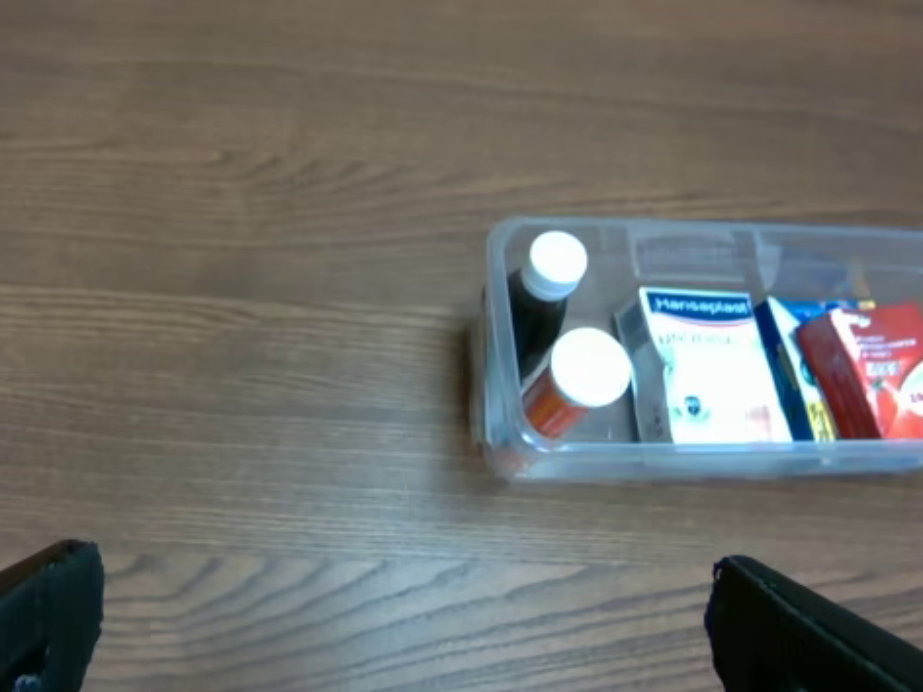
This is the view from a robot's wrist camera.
Suppose you drive the end effector forward by 5 in. Would you still come up short of the red box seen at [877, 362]?
[A] Yes
[B] No
=> A
my fingertips and the container seen at [806, 262]: how far apart?
[A] 15.4 in
[B] 28.6 in
=> A
Quick one: is the red box leftward of the tool tip?
[A] No
[B] Yes
=> A
